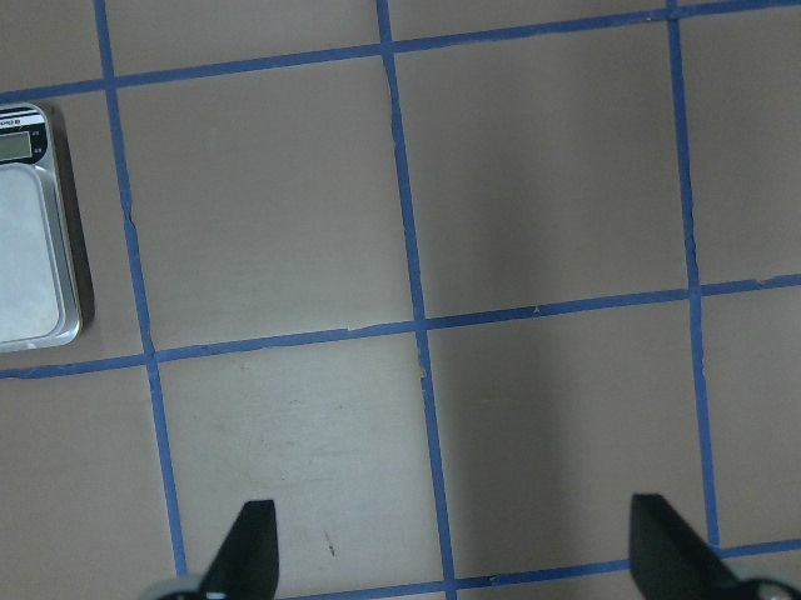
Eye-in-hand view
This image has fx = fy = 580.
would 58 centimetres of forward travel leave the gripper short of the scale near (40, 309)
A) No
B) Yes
A
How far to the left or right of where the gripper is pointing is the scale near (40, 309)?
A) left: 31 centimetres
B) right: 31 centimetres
A
